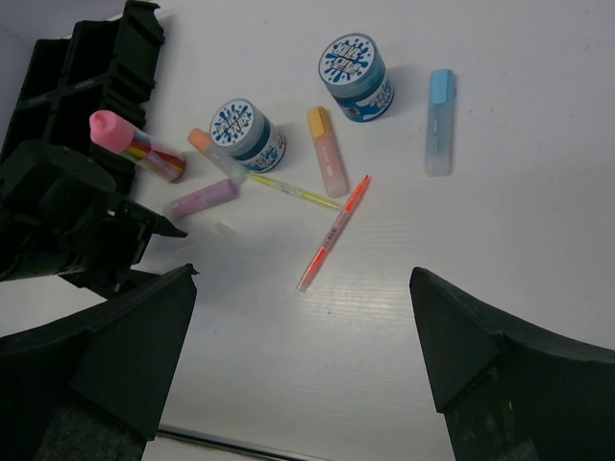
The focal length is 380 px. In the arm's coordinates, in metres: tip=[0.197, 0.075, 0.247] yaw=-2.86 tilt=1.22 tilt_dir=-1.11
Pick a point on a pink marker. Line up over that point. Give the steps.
Pink marker: at (328, 153)
Where the gripper would land: (420, 318)
Offset right in the image ≈ -0.086 m
Offset up in the image ≈ 0.182 m
Image right, in the arm's axes = (cos(yaw), sin(yaw)) = (cos(-2.86), sin(-2.86)) = (-0.961, -0.278)
Image up, in the arm's axes = (-sin(yaw), cos(yaw)) = (0.278, -0.961)
Move = offset right · image right + offset up · image up = -0.086 · (-0.961, -0.278) + 0.182 · (0.278, -0.961) = (0.133, -0.151) m
New position = tip + move = (0.197, 0.075) + (0.133, -0.151) = (0.330, -0.076) m
Length of the move = √(0.133² + (-0.151)²) = 0.201 m
Lined up already (within 0.02 m)? 0.201 ≥ 0.02, so no
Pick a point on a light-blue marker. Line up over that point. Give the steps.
Light-blue marker: at (443, 90)
Where the gripper would land: (420, 318)
Offset right in the image ≈ 0.044 m
Offset up in the image ≈ 0.224 m
Image right, in the arm's axes = (cos(yaw), sin(yaw)) = (cos(-2.86), sin(-2.86)) = (-0.961, -0.278)
Image up, in the arm's axes = (-sin(yaw), cos(yaw)) = (0.278, -0.961)
Move = offset right · image right + offset up · image up = 0.044 · (-0.961, -0.278) + 0.224 · (0.278, -0.961) = (0.020, -0.227) m
New position = tip + move = (0.197, 0.075) + (0.020, -0.227) = (0.217, -0.152) m
Length of the move = √(0.020² + (-0.227)²) = 0.228 m
Lined up already (within 0.02 m)? 0.228 ≥ 0.02, so no
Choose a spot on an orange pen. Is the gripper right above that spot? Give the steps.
Orange pen: at (344, 215)
Where the gripper would land: (420, 318)
Offset right in the image ≈ -0.071 m
Offset up in the image ≈ 0.108 m
Image right, in the arm's axes = (cos(yaw), sin(yaw)) = (cos(-2.86), sin(-2.86)) = (-0.961, -0.278)
Image up, in the arm's axes = (-sin(yaw), cos(yaw)) = (0.278, -0.961)
Move = offset right · image right + offset up · image up = -0.071 · (-0.961, -0.278) + 0.108 · (0.278, -0.961) = (0.098, -0.084) m
New position = tip + move = (0.197, 0.075) + (0.098, -0.084) = (0.295, -0.009) m
Length of the move = √(0.098² + (-0.084)²) = 0.129 m
Lined up (within 0.02 m)? 0.129 ≥ 0.02, so no
